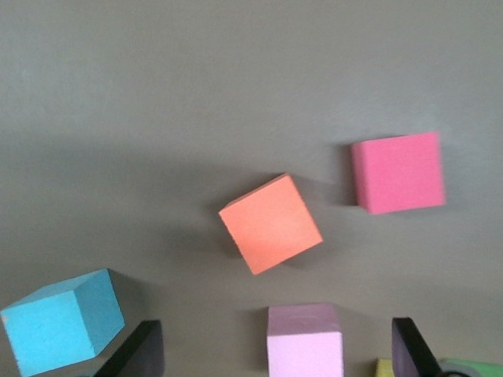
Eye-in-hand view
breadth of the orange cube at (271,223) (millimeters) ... 61
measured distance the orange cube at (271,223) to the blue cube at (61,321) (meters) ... 0.184
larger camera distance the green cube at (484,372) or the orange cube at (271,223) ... green cube
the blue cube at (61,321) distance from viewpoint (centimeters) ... 30.6
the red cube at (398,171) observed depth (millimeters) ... 305
